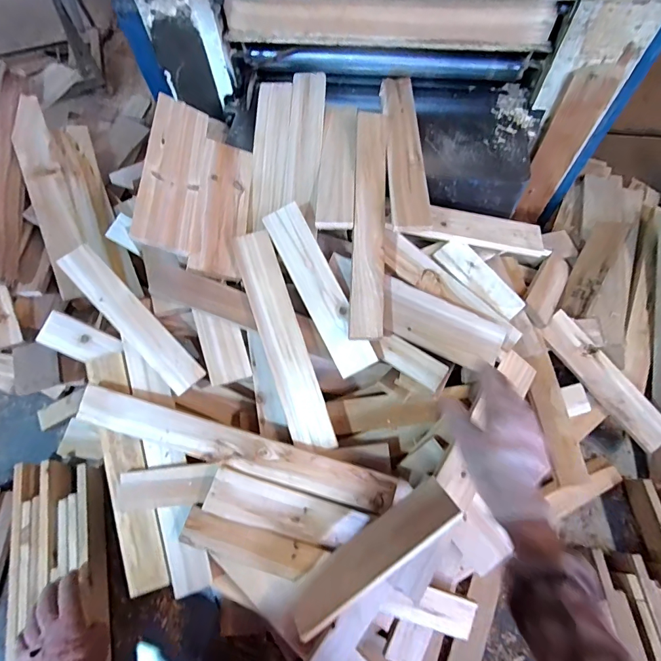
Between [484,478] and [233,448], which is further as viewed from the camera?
[233,448]

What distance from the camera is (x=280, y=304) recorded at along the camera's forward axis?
0.572 m

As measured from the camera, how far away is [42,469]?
2.153 ft

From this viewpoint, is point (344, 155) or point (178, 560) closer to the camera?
point (178, 560)

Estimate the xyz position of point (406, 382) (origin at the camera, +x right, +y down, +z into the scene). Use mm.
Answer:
(115, 79, 579)

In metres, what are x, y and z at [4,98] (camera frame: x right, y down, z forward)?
(-0.608, -0.433, 0.718)

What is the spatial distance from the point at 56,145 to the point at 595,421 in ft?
3.589

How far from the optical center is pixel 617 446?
2.247ft

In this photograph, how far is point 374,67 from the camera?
2.308ft

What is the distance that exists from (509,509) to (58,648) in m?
0.583

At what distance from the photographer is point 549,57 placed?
62.5 centimetres

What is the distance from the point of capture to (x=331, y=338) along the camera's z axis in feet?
1.885

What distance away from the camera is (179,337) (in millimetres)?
592

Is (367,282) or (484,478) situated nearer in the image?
(484,478)

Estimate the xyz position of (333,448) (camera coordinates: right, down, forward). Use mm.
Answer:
(4, 166, 540)

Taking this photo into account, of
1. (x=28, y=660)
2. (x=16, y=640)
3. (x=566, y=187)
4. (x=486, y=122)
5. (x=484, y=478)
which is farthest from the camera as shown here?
(x=566, y=187)

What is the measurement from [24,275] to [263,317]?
425mm

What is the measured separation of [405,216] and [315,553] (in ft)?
1.629

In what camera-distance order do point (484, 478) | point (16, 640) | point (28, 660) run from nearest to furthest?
point (484, 478)
point (28, 660)
point (16, 640)

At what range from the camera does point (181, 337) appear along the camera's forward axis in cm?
59.6

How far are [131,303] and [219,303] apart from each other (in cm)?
12.1

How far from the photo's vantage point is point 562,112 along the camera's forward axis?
66.9 centimetres

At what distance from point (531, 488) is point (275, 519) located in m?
0.315
